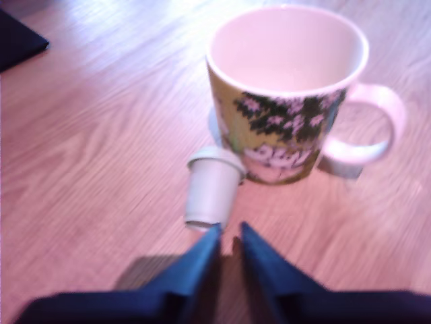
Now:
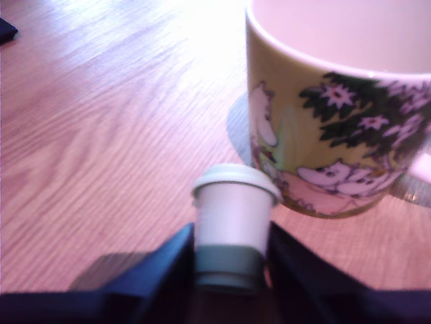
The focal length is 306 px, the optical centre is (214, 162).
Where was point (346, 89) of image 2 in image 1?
[254, 101]
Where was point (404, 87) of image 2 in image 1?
[284, 100]
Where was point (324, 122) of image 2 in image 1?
[249, 119]
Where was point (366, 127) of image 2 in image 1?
[272, 122]
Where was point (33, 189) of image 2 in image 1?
[68, 164]
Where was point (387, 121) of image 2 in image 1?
[282, 119]
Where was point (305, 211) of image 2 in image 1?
[255, 180]
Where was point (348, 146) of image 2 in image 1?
[266, 134]
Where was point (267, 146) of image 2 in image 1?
[225, 134]
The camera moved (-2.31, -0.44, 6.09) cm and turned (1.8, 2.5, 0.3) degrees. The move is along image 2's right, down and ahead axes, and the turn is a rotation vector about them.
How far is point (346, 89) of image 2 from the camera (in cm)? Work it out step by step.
In image 1: (254, 101)
Lens distortion: small
Corrected for the turn = (254, 101) rotated by (-1.8, -2.5, -0.3) degrees = (240, 111)
Shift in x = 240 - 346 = -106 px
Pixels from centre = 240 - 214 = 26 px
Depth = (focal length · move right - pixels from centre · move ahead) / shift = (306 · (-2.31) - 26 · 6.09) / (-106) = (-706.86 - 158.34) / (-106) = -865.2 / (-106) = 8.2 cm
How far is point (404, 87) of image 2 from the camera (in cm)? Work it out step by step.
In image 1: (284, 100)
Lens distortion: small
Corrected for the turn = (284, 100) rotated by (-1.8, -2.5, -0.3) degrees = (269, 110)
Shift in x = 269 - 404 = -135 px
Pixels from centre = 269 - 214 = 55 px
Depth = (focal length · move right - pixels from centre · move ahead) / shift = (306 · (-2.31) - 55 · 6.09) / (-135) = (-706.86 - 334.95) / (-135) = -1041.81 / (-135) = 7.7 cm
